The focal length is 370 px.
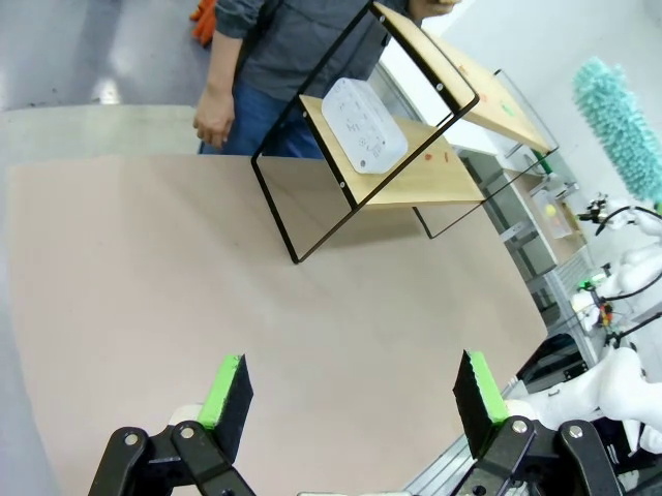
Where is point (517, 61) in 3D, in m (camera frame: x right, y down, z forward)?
(1.662, -1.917, 2.823)

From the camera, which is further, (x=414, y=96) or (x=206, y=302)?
(x=414, y=96)

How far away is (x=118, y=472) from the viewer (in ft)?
0.221

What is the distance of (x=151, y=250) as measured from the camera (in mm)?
459

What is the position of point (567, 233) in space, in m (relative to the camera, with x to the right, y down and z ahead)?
(1.541, -0.234, 2.189)

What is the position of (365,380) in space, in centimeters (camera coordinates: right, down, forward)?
(4.2, 17.6, 56.0)

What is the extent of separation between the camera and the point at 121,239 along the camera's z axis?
43.9 centimetres

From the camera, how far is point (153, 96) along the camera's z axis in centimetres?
170.3

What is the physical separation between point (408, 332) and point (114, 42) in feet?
7.723

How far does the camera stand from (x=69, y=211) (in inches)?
16.04

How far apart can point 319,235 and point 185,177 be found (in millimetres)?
250

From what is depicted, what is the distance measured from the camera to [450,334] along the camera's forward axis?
745 millimetres

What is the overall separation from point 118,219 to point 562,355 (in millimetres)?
2453

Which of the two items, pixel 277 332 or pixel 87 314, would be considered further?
pixel 277 332

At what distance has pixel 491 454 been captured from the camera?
0.268ft

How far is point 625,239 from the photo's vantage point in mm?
2862

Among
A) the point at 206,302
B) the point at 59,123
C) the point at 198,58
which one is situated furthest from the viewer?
the point at 198,58

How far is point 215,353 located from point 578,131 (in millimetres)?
4267

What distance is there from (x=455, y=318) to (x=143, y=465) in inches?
30.39

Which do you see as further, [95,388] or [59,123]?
[59,123]

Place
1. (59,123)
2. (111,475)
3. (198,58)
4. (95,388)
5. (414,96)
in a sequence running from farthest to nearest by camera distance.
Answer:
(198,58) > (59,123) > (414,96) > (95,388) > (111,475)

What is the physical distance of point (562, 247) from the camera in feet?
6.785

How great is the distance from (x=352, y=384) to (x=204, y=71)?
2238 mm
